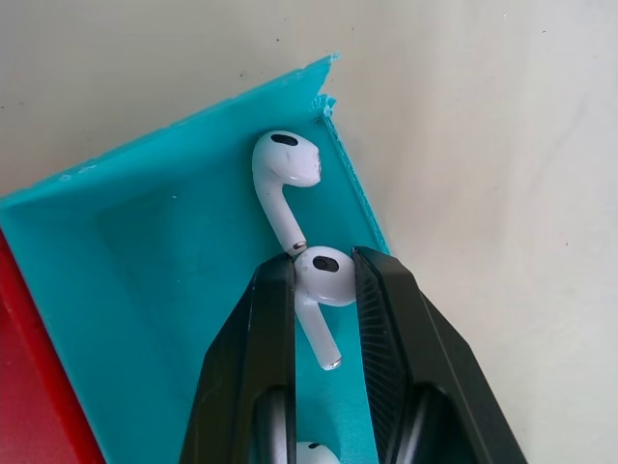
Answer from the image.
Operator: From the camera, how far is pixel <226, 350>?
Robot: 0.064 m
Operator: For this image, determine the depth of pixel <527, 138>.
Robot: 0.122 m
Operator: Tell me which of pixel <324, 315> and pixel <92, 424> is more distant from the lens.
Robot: pixel <324, 315>
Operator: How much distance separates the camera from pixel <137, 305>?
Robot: 0.106 m
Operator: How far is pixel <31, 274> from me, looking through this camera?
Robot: 0.080 m
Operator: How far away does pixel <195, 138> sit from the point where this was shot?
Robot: 0.087 m
